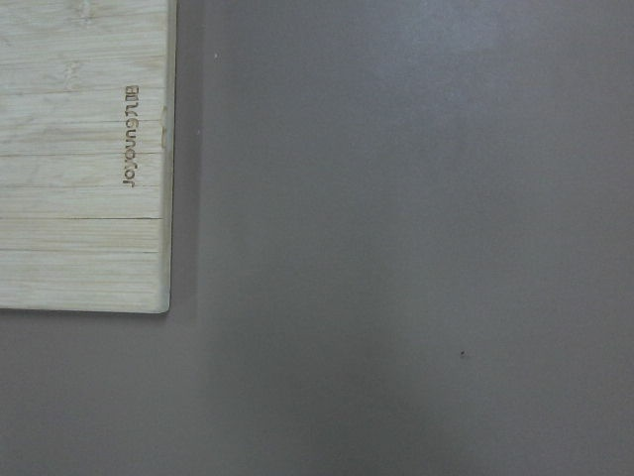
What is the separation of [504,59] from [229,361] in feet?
0.893

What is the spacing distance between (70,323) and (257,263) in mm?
148

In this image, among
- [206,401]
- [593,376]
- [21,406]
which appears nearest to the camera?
[593,376]

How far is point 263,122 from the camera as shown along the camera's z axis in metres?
0.319

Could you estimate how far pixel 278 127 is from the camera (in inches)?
12.50

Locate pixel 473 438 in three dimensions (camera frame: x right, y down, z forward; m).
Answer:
(0.098, 0.128, 0.290)

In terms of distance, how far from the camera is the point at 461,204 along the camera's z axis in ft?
0.975

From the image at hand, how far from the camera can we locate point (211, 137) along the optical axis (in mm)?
324

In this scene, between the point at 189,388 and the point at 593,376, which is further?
the point at 189,388

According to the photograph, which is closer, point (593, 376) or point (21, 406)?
point (593, 376)

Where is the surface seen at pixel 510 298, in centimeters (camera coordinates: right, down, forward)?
(12.2, 4.0, 29.1)

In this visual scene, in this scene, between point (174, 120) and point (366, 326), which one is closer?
point (366, 326)

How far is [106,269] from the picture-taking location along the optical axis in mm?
315

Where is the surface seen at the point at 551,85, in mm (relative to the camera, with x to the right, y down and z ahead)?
(149, -96, 292)

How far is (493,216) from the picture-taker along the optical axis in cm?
29.4

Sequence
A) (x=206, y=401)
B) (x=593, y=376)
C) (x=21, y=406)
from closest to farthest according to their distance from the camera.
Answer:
(x=593, y=376)
(x=206, y=401)
(x=21, y=406)

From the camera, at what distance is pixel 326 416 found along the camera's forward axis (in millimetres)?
305

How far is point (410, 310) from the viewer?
0.300 m

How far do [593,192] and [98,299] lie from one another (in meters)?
0.332

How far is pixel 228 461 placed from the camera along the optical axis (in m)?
0.314

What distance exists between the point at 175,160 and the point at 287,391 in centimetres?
18.0

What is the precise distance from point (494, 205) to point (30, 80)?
0.336 m

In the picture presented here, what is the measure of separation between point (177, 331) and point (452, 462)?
0.202 m
